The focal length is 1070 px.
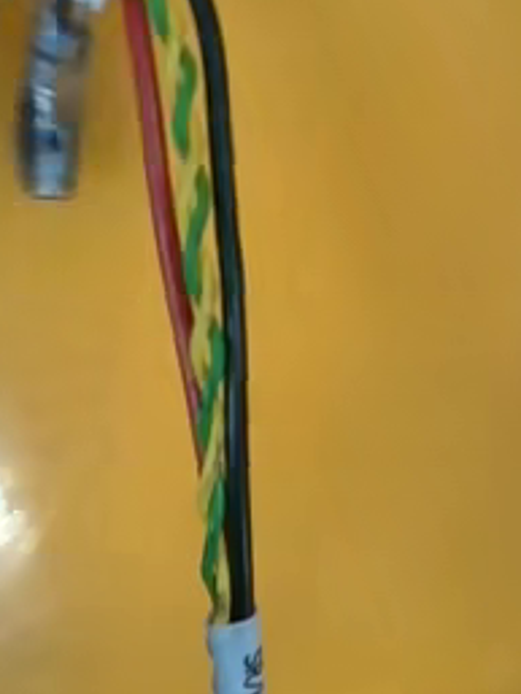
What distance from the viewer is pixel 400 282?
114 mm

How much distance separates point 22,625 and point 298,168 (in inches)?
2.78

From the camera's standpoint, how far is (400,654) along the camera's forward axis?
0.14 m

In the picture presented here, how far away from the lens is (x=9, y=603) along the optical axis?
0.14 meters

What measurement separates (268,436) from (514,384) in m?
0.03

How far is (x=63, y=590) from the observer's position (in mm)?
134

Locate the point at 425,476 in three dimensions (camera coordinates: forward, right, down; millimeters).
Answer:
(128, 20, 15)

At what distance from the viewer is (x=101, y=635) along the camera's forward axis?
13.9 cm

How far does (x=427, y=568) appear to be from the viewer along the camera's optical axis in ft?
0.45

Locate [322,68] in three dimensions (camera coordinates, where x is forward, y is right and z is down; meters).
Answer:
(0.100, 0.006, -0.026)

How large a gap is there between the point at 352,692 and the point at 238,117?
8.4 centimetres

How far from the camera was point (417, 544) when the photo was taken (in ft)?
0.44

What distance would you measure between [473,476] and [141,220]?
5.2 cm

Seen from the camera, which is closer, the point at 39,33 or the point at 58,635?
the point at 39,33

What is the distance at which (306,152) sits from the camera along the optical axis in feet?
0.34

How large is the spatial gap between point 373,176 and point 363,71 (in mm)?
11

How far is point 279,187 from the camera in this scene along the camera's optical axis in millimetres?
107

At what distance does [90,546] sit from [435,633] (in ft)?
0.15

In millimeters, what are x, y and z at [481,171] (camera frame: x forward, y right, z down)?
(107, 22, -18)
